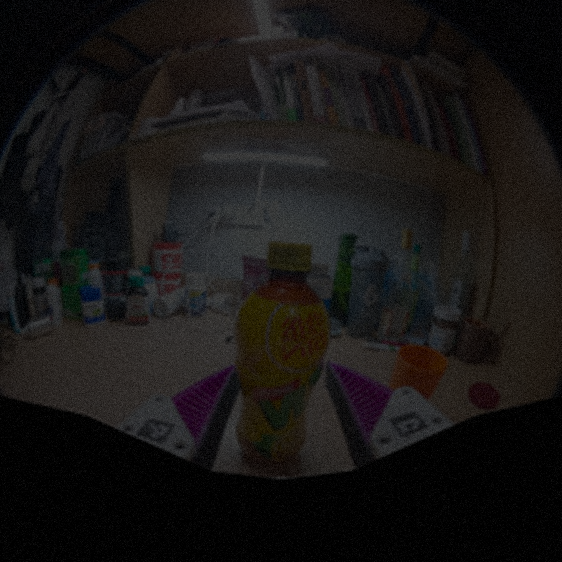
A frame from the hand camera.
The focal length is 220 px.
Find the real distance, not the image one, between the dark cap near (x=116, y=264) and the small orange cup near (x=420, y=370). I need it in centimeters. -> About 69.7 cm.
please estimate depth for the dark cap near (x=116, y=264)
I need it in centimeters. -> About 48.1 cm.
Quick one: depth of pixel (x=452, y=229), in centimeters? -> About 56.3 cm.
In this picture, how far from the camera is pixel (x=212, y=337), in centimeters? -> About 44.4 cm.
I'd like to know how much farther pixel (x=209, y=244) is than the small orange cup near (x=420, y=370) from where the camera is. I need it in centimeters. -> About 60.5 cm.
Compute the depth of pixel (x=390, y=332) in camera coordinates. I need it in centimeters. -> About 48.9 cm.
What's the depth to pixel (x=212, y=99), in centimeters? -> About 66.3 cm.
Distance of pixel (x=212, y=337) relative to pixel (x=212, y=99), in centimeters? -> About 95.1 cm.
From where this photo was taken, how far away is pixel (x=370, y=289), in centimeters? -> About 47.6 cm.
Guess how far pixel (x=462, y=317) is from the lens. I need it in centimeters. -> About 43.4 cm.
